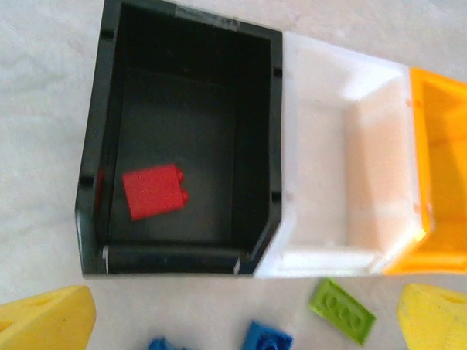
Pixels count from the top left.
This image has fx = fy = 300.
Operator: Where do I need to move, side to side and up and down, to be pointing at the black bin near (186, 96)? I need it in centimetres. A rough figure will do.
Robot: The planar move that aligns the end effector with the black bin near (186, 96) is 5cm to the left and 3cm up.
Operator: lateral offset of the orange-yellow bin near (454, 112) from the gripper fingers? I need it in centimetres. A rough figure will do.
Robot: The left-right offset of the orange-yellow bin near (454, 112) with respect to the end effector is 22cm to the right.
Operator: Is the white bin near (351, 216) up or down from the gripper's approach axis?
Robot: In the tool frame, pointing straight at the white bin near (351, 216) requires the gripper to move down.
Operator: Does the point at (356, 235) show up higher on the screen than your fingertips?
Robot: Yes.
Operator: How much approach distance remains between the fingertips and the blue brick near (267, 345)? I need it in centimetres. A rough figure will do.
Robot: In the pointing direction, the distance still to close between the jaws and the blue brick near (267, 345) is 9cm.
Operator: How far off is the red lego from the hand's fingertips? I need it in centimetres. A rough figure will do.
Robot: The straight-line distance between the gripper tips and the red lego is 14cm.
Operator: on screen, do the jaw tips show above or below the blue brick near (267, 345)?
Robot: The jaw tips appear above the blue brick near (267, 345) in the photo.
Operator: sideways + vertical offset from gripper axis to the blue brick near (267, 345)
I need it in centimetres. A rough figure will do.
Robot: The gripper is lined up with the blue brick near (267, 345) once it moves 2cm to the right and 14cm down.
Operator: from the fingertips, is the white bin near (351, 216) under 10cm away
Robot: No
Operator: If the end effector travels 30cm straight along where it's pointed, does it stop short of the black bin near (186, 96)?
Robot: No
